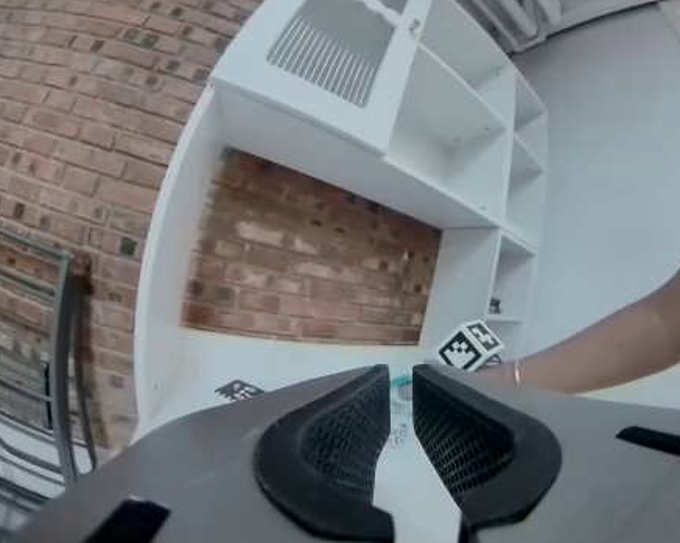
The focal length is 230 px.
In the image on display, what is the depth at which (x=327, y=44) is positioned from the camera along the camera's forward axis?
0.302m

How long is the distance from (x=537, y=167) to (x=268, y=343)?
105.1 centimetres

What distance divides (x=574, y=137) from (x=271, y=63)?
1162mm

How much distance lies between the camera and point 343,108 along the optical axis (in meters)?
0.326

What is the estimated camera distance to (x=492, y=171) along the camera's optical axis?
558 millimetres

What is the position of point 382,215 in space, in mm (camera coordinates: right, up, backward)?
(133, 182, -742)

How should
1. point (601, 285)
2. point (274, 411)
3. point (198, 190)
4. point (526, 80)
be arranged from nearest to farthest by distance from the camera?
point (274, 411) < point (198, 190) < point (601, 285) < point (526, 80)

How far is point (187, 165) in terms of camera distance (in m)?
0.305

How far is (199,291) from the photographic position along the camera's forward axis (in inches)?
22.87

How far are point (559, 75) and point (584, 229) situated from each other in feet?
2.993

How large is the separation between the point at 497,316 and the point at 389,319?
0.357 metres

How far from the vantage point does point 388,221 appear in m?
0.753

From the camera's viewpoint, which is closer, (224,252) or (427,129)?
(224,252)

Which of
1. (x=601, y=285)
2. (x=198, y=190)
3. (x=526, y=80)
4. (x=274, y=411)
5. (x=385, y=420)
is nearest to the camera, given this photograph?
(x=274, y=411)

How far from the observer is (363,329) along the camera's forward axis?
77.1cm

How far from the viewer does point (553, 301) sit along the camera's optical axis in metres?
0.633

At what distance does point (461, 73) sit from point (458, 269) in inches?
29.56

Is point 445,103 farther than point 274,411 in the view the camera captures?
Yes

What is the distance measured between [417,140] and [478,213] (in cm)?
34.9

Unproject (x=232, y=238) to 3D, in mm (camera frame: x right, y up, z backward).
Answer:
(-274, 78, -593)

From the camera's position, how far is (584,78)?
511mm

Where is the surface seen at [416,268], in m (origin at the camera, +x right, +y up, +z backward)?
(0.274, 0.009, -0.823)
